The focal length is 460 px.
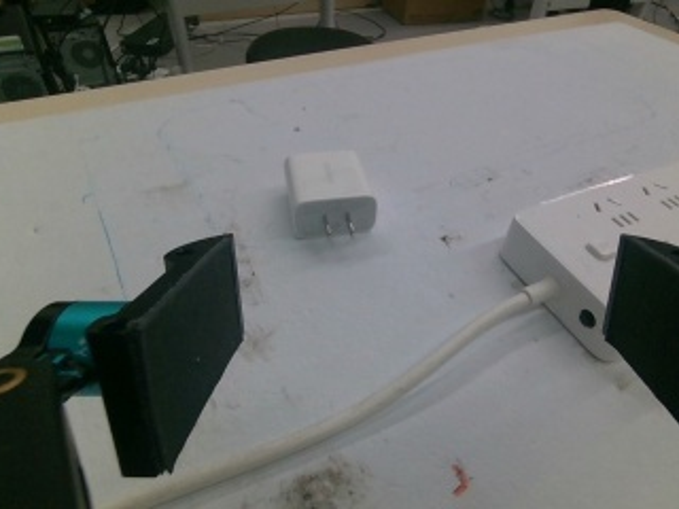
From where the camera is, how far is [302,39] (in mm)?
1119

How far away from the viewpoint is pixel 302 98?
39.4cm

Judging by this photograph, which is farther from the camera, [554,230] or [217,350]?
[554,230]

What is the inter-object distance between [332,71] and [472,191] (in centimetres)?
20.9

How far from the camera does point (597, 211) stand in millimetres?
247

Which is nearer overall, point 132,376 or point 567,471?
point 132,376

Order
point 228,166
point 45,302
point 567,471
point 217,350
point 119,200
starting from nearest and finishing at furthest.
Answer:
point 217,350, point 567,471, point 45,302, point 119,200, point 228,166

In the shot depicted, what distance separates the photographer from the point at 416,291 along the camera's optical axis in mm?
240

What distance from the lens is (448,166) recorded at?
327 mm

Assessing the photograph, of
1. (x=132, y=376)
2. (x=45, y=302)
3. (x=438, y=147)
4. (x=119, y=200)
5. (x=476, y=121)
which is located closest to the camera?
(x=132, y=376)

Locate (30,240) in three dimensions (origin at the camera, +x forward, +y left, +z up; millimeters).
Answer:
(263, 166, 8)

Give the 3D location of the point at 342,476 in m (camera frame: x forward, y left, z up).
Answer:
(0.171, -0.002, -0.082)

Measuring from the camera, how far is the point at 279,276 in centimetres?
24.6

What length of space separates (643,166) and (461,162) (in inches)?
6.00

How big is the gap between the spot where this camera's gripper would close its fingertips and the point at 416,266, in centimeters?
14.4

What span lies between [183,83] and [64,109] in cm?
9.5

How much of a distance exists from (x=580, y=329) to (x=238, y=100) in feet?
1.024

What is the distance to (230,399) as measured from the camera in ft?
0.639

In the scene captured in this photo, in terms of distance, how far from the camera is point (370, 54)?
475 mm

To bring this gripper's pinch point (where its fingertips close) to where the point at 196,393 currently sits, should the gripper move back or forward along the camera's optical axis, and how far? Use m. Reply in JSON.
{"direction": "back", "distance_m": 0.029}

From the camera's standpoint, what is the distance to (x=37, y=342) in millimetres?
77

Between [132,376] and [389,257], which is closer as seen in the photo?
[132,376]

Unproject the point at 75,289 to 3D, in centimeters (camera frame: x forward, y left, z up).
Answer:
(23.9, 13.0, -1.7)

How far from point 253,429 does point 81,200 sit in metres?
0.189

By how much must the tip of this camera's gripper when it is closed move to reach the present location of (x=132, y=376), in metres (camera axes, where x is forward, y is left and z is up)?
(-0.043, 0.050, -0.011)

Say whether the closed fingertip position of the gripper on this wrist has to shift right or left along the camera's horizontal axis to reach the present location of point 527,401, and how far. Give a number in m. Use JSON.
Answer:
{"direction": "right", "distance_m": 0.061}

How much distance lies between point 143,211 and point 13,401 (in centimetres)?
24.1
